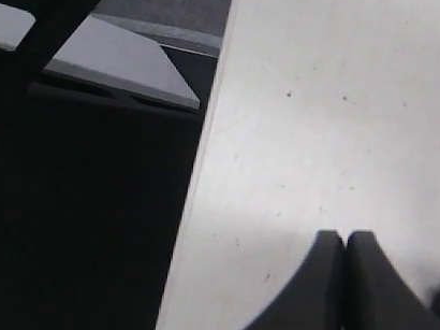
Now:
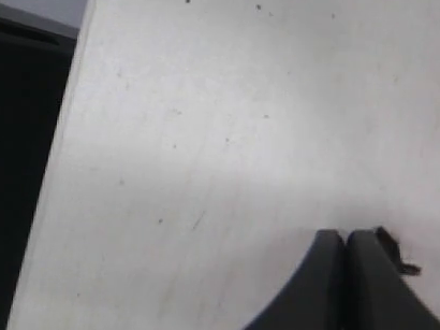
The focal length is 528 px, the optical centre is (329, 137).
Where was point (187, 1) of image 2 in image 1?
[288, 95]
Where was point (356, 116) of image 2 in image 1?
[426, 187]
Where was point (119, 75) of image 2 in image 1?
[235, 156]
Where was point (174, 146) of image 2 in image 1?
[278, 214]
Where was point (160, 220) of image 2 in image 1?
[268, 277]
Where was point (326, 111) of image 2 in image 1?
[401, 183]
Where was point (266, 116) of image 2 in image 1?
[352, 188]
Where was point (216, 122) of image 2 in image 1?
[312, 193]
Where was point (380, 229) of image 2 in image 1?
out of view
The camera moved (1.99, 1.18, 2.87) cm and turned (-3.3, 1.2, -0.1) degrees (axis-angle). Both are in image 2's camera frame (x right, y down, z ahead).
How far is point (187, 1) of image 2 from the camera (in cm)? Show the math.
Same point in image 1: (288, 95)
Lens distortion: small
Corrected for the turn = (288, 95) rotated by (3.3, -1.2, 0.1) degrees = (277, 64)
Shift in x = 277 − 187 = 90 px
Pixels from centre = 277 − 329 = -52 px
Depth = (focal length × move right − pixels from centre × move ahead) / shift = (528 × 1.99 − (-52) × 2.87) / 90 = (1050.72 − (-149.24)) / 90 = 1199.96 / 90 = 13.3 cm
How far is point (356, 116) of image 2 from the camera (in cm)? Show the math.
Same point in image 1: (426, 187)
Lens distortion: small
Corrected for the turn = (426, 187) rotated by (3.3, -1.2, 0.1) degrees = (414, 156)
Shift in x = 414 − 356 = 58 px
Pixels from centre = 414 − 329 = 85 px
Depth = (focal length × move right − pixels from centre × move ahead) / shift = (528 × 1.99 − 85 × 2.87) / 58 = (1050.72 − 243.95) / 58 = 806.77 / 58 = 13.9 cm
